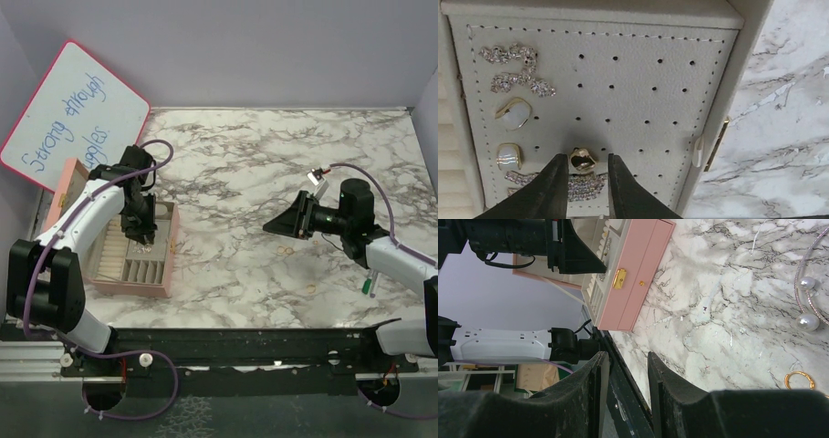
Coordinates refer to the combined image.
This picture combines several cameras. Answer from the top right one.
Find: distance between gripper tips and the small gold stud near (583, 159). I need it in centimetres.
0.2
